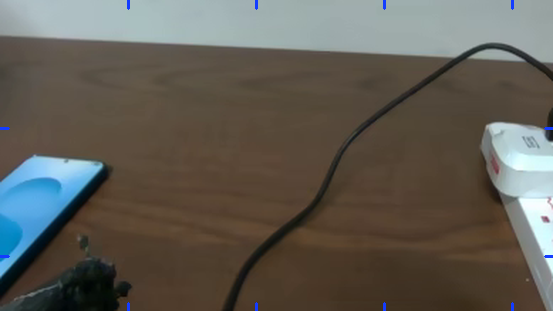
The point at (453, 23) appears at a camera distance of 21.5 in.
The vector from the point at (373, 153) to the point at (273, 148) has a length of 3.6 in.
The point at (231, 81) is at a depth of 21.1 in.
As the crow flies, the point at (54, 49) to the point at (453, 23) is 20.3 in.
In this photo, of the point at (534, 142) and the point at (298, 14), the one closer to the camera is the point at (534, 142).
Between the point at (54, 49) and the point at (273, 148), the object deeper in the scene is the point at (54, 49).
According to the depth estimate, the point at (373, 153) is 16.2 in from the camera.
